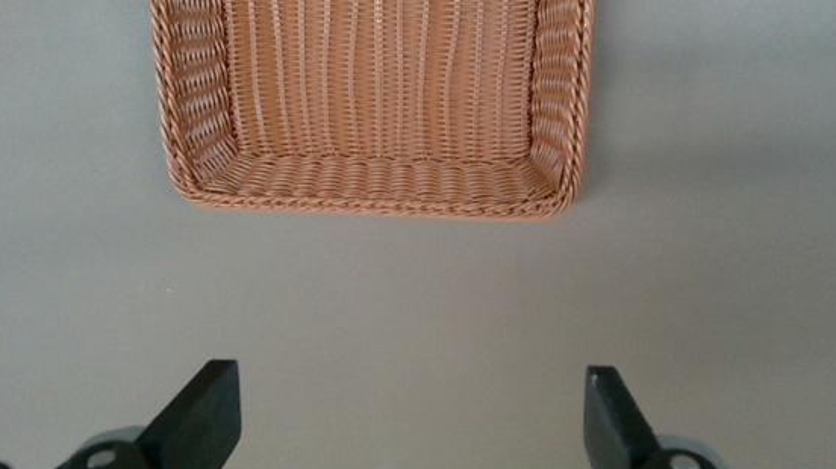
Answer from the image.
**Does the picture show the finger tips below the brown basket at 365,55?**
yes

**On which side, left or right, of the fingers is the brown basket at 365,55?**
left

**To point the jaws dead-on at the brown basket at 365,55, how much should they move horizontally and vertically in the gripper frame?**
left 65 millimeters, up 138 millimeters

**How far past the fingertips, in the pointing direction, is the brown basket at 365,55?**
370 millimeters

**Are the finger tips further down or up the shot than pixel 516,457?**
up

